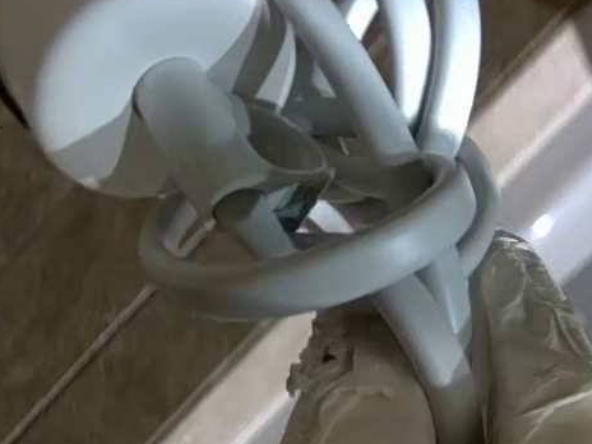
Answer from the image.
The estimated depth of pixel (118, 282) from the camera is 39.6 cm.
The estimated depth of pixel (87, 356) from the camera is 38.9 cm.
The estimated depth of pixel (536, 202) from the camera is 35.2 cm.
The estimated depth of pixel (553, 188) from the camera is 35.3 cm.
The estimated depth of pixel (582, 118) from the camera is 34.2 cm.
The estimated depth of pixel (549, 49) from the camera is 32.1 cm.
